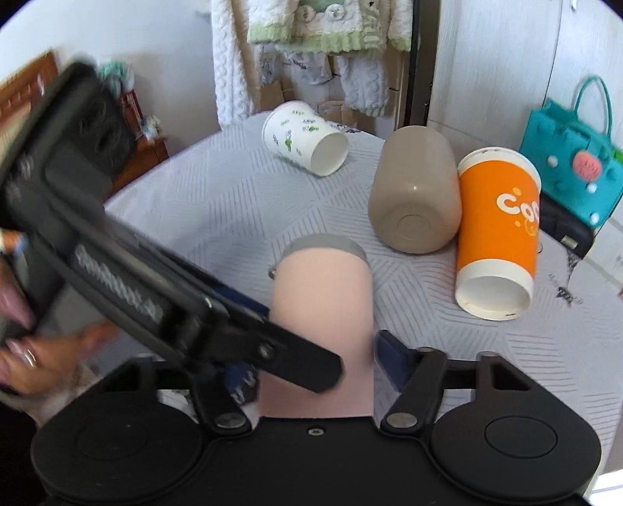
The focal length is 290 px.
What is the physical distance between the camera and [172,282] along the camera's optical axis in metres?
0.07

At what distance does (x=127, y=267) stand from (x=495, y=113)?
938mm

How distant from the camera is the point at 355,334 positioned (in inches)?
5.23

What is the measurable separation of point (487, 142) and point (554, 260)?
692 millimetres

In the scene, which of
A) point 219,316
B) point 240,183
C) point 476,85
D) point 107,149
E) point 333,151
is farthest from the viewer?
point 476,85

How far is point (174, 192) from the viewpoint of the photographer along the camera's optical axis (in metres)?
0.31

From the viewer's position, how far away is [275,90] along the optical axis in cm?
122.2

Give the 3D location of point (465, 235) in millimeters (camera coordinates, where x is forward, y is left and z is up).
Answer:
(195, -113, 28)

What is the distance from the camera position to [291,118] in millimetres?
278

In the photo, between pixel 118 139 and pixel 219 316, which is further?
pixel 118 139

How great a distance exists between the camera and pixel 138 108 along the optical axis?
2.950 ft

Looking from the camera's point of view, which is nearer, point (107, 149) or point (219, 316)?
point (219, 316)

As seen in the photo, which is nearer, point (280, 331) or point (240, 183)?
point (280, 331)

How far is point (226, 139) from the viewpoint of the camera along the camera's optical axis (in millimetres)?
372

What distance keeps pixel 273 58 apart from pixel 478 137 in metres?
1.05

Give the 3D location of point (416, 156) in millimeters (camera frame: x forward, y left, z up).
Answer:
(209, -81, 93)

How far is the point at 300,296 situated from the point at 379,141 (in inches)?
11.61

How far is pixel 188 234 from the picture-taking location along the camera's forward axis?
26.3 cm

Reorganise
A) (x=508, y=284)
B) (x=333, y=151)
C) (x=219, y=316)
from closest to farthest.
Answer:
(x=219, y=316), (x=508, y=284), (x=333, y=151)

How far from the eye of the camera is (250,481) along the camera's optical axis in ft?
0.13

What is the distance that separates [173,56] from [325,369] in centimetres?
143.3

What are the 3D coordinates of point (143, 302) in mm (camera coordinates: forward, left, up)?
(65, 43, -7)

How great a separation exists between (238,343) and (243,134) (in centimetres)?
37.9
